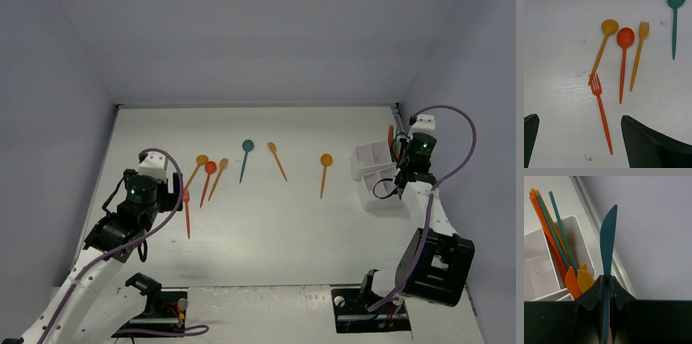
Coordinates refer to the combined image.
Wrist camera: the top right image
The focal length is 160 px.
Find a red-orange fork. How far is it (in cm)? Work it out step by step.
Position in the image: (602, 113)
Edge pixels: (593, 76), (613, 154)
Span in pixels = sqrt((613 - 593)^2 + (154 - 76)^2) = 81 px
Actual span: about 17.3 cm
Depth = focal length * actual span / span in pixels = 160 * 17.3 / 81 = 34.2 cm
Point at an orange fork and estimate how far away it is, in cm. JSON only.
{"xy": [638, 53], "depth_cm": 35.9}
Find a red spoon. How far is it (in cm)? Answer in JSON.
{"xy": [623, 61], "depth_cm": 36.0}
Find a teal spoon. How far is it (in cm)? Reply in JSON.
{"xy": [674, 28], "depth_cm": 36.6}
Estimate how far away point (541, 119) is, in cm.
35.5
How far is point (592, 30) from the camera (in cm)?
38.8
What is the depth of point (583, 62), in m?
0.37
